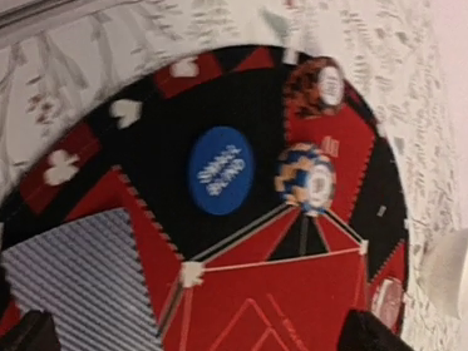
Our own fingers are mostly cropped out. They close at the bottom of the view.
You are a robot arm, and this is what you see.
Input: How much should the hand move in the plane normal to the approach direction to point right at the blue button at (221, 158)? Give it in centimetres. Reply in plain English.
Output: Move 1.2 centimeters right and 3.1 centimeters down.
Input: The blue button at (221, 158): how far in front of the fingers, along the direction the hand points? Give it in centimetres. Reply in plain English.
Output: Close to 13.6 centimeters.
